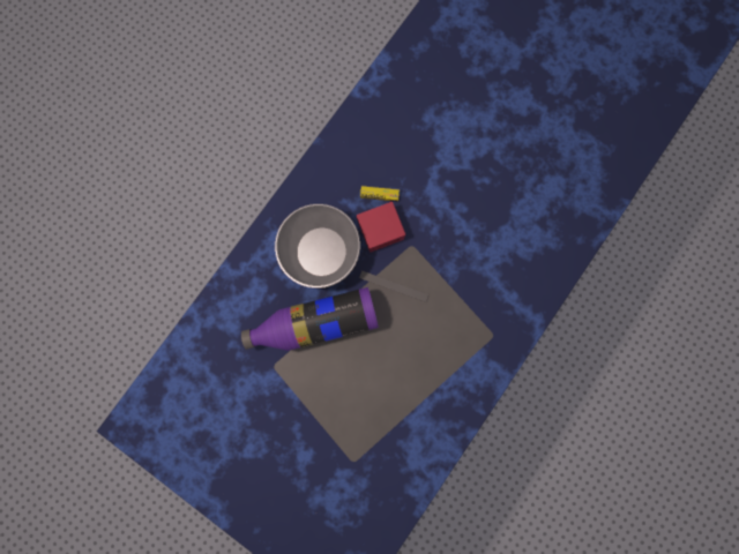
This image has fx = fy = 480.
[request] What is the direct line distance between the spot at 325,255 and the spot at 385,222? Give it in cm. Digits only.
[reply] 11.5
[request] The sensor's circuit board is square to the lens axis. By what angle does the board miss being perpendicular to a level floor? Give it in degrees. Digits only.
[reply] 83
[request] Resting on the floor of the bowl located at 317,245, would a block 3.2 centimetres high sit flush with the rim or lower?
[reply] yes
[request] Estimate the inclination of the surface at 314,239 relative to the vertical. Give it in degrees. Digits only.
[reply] 90
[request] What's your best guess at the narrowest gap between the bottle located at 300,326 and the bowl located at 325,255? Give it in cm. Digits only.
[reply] 1.7
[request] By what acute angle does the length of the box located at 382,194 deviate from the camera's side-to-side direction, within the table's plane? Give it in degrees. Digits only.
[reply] 6
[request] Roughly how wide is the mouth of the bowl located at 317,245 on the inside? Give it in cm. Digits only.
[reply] 12.7
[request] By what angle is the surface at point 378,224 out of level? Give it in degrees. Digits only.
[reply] 0
